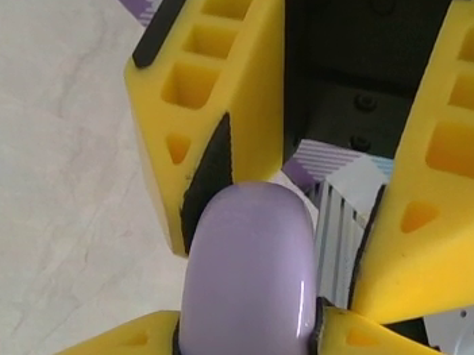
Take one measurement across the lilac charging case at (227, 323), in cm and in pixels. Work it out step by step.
Physical size ~ 1.9 cm
Endpoints: (178, 320), (313, 329)
Apparent size = sqrt((313 - 178)**2 + (329 - 320)**2) = 135 px
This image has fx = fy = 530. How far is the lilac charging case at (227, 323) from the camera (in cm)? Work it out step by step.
Distance = focal length * physical size / apparent size = 530 * 1.9 / 135 = 7.5 cm
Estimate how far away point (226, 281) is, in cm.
7.2
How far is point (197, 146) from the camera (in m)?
0.096
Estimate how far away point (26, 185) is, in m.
0.407
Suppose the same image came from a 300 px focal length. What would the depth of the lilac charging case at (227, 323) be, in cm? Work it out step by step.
Distance = focal length * physical size / apparent size = 300 * 1.9 / 135 = 4.2 cm
